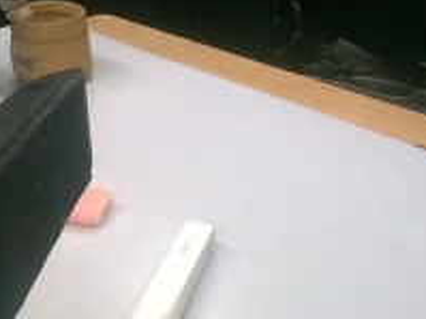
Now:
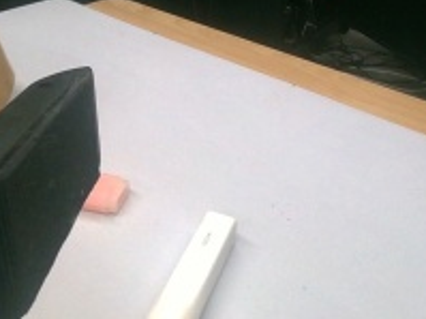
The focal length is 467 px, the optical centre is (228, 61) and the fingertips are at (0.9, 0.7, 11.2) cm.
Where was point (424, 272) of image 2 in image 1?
[401, 274]
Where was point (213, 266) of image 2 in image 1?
[191, 272]
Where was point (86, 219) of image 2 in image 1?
[70, 231]
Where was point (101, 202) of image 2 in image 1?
[85, 215]
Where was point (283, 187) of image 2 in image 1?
[262, 195]
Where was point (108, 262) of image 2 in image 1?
[90, 272]
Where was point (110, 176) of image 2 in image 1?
[94, 189]
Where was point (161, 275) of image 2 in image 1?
[141, 282]
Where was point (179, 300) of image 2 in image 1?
[158, 304]
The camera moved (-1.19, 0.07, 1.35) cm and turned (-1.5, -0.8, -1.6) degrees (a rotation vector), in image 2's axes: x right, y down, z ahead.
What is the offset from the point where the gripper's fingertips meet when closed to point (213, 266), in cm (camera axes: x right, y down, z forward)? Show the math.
Match in image 1: (191, 272)
Lens distortion: small
With the camera's turn undone = (191, 272) rotated by (1.5, 0.8, 1.6) degrees = (192, 256)
Disparity in x = 192 - 213 = -21 px
Pixels from centre = 192 - 228 = -36 px
Depth = (focal length * move right - pixels from centre * move ahead) / disparity = (467 * (-1.19) - (-36) * 1.35) / (-21) = (-555.73 - (-48.6)) / (-21) = -507.13 / (-21) = 24.1 cm
Right of the camera = (x - centre x) * depth / focal length = (213 - 228) * 24.1 / 467 = -0.8 cm
Down from the camera = (y - centre y) * depth / focal length = (266 - 61) * 24.1 / 467 = 10.6 cm
Offset = (right, down, depth) - fingertips = (-0.8, 10.6, 24.1) - (0.9, 0.7, 11.2) = (-1.7, 9.9, 12.9) cm
Would closing now pinch that exact spot? no
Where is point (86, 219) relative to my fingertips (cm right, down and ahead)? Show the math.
Match in image 1: (70, 231)
Lens distortion: small
With the camera's turn undone = (70, 231) rotated by (1.5, 0.8, 1.6) degrees = (74, 212)
Disparity in x = 74 - 86 = -12 px
Pixels from centre = 74 - 228 = -154 px
Depth = (focal length * move right - pixels from centre * move ahead) / disparity = (467 * (-1.19) - (-154) * 1.35) / (-12) = (-555.73 - (-207.9)) / (-12) = -347.83 / (-12) = 29.0 cm
Right of the camera = (x - centre x) * depth / focal length = (86 - 228) * 29.0 / 467 = -8.8 cm
Down from the camera = (y - centre y) * depth / focal length = (219 - 61) * 29.0 / 467 = 9.8 cm
Offset = (right, down, depth) - fingertips = (-8.8, 9.8, 29.0) - (0.9, 0.7, 11.2) = (-9.7, 9.1, 17.8) cm
Would closing now pinch that exact spot? no
